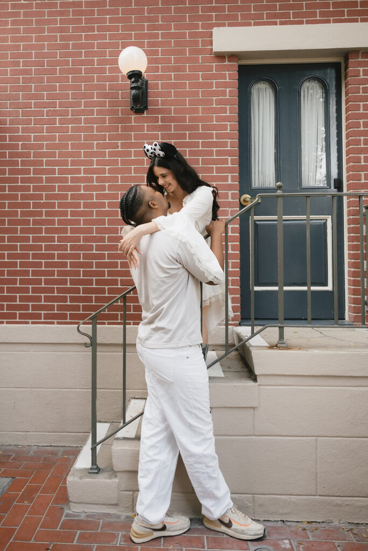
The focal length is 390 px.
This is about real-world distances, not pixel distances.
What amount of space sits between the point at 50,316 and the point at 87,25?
9.12 feet

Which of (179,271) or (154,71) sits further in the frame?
(154,71)

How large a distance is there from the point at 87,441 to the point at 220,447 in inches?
47.9

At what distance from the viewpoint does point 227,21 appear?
11.7 feet

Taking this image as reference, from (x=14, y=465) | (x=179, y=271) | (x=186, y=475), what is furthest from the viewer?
(x=14, y=465)

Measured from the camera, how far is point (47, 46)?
3.66 meters

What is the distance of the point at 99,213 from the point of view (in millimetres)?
3631

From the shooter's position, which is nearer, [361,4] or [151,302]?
[151,302]

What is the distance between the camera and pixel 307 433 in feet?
8.27

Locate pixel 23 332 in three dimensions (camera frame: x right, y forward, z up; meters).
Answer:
(-1.50, 3.63, -0.54)

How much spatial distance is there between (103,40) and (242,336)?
3012 mm

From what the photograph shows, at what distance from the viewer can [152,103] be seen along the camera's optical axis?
11.8 ft

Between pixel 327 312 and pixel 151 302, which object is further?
pixel 327 312

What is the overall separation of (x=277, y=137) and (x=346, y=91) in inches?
28.9

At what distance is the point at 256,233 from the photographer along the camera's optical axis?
380 centimetres

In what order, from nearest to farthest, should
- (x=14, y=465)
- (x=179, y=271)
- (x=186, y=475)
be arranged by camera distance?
(x=179, y=271) → (x=186, y=475) → (x=14, y=465)

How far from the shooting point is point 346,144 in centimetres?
367

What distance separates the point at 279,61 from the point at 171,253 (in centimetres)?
279

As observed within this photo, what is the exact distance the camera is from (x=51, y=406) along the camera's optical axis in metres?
3.63

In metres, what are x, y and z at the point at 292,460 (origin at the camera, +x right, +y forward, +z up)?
(0.71, 2.53, -1.21)

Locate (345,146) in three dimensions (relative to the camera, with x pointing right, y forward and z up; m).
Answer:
(1.54, 3.69, 1.24)

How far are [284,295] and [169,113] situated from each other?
206 cm

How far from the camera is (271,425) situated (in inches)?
99.7
